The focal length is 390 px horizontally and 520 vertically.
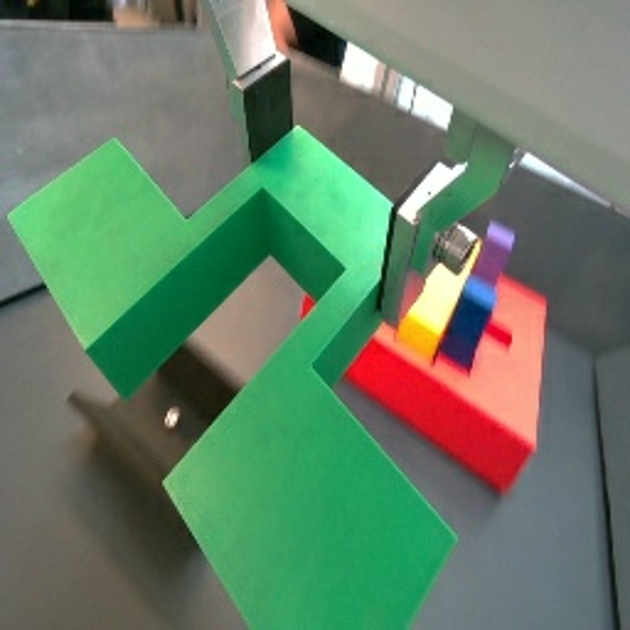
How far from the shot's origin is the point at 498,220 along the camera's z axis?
0.566 meters

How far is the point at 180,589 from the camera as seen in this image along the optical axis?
0.246m

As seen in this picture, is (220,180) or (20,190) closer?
(20,190)

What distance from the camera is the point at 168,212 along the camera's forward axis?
0.148 m

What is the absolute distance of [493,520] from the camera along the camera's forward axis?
13.02 inches

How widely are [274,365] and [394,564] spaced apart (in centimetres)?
5.3

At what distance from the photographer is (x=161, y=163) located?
51.1 centimetres

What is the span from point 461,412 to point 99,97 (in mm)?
487

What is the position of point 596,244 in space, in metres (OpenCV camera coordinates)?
(0.390, -0.071, 0.513)

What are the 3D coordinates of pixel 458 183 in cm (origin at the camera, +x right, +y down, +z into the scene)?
(4.0, -2.6, 10.2)

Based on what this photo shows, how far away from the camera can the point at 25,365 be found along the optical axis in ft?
1.077

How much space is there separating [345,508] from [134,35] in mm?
583

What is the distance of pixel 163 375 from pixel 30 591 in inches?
5.78

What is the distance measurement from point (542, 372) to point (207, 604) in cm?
44.5

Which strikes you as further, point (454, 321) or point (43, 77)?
point (43, 77)

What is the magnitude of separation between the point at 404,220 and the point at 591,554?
357 millimetres

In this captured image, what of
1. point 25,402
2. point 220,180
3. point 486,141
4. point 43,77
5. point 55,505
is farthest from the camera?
point 220,180

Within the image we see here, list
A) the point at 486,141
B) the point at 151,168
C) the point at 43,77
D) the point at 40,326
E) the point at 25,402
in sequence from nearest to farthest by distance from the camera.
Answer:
the point at 486,141, the point at 25,402, the point at 40,326, the point at 43,77, the point at 151,168

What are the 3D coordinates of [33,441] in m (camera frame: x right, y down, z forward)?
(-0.208, 0.072, 0.287)

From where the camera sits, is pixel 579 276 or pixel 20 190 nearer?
pixel 20 190

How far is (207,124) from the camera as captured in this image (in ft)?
1.928

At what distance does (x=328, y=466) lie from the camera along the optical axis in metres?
0.107

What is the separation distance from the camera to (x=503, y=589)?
0.959 ft
